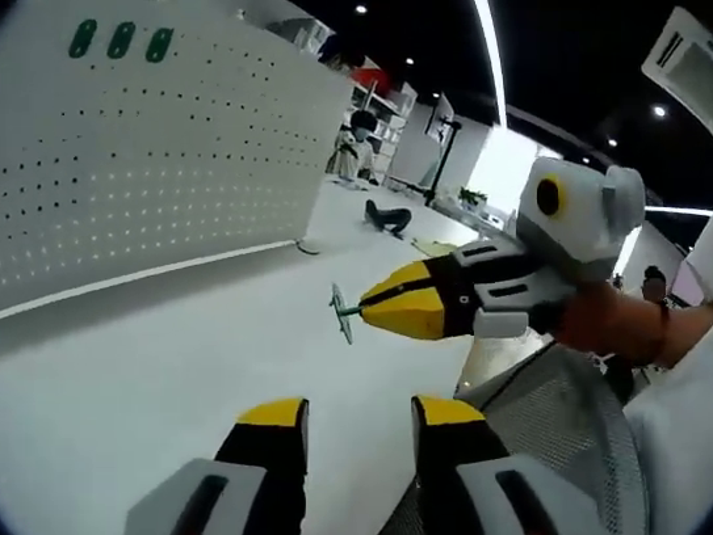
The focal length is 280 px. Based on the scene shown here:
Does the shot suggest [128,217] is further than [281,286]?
No

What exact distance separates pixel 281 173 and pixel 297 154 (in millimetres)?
48

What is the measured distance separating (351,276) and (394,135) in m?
4.725

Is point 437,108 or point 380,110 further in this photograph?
point 380,110

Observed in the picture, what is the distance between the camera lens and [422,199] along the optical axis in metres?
2.218

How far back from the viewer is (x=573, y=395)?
190 millimetres

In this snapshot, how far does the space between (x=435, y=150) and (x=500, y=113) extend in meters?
1.517

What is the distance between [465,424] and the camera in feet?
0.263

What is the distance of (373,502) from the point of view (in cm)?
17.7

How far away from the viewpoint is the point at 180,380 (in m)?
0.220

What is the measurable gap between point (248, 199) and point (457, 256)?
37.3 centimetres

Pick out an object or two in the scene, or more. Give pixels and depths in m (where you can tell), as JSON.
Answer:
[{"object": "hook", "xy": [343, 312], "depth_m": 0.167}, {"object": "white table", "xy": [99, 394]}, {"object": "white perforated mounting plate", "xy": [125, 158]}]

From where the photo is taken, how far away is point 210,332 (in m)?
0.295

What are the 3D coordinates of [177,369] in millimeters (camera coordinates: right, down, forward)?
(-185, 105, 230)

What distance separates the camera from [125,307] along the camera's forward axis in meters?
0.259

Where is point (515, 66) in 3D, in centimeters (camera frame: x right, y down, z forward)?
(220.6, -279.6, 261.3)

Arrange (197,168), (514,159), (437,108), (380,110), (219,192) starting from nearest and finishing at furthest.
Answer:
(197,168) → (219,192) → (437,108) → (380,110) → (514,159)

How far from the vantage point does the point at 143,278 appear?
1.043ft
